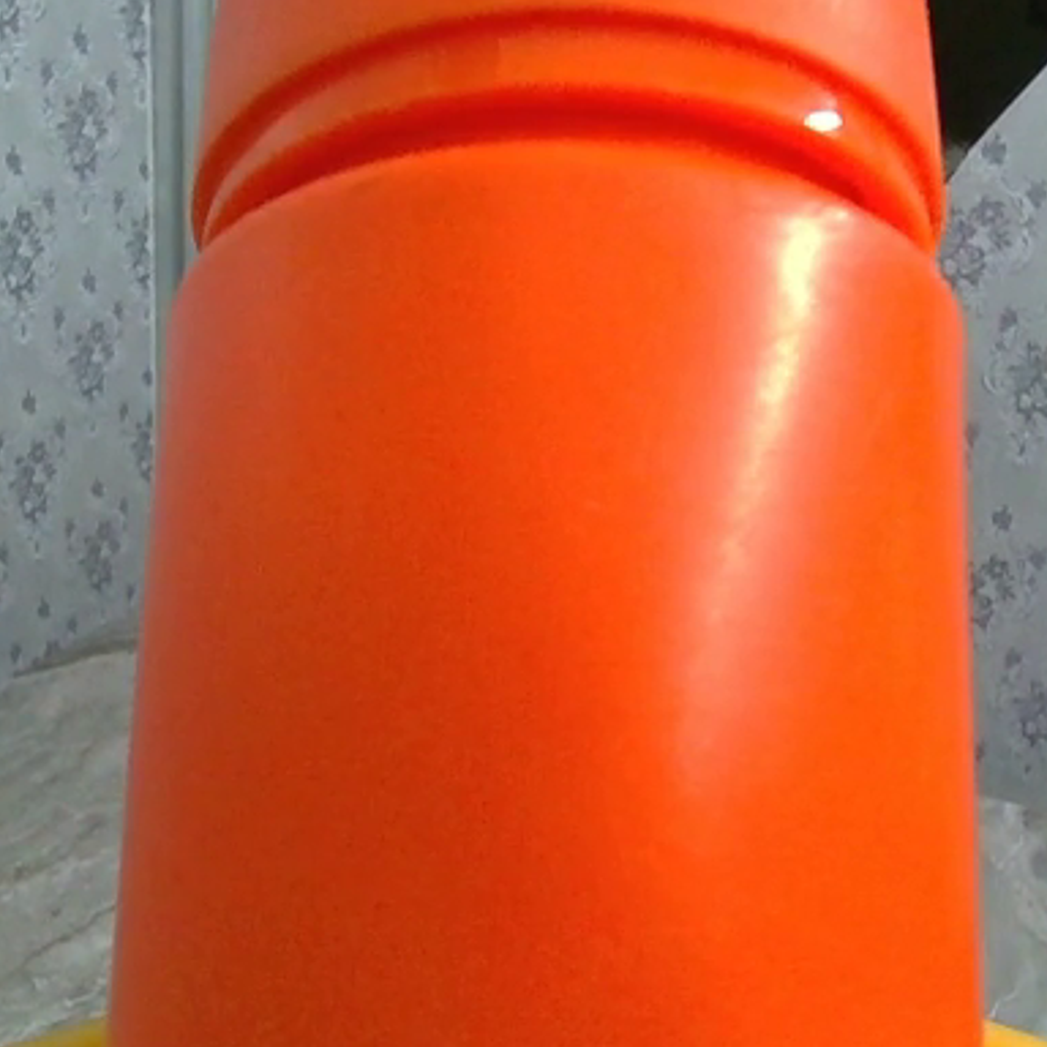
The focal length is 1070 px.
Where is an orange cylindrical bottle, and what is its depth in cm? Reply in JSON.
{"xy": [552, 933], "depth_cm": 4.8}
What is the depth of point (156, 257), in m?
0.701
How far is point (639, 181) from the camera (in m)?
0.051
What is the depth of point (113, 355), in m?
0.684
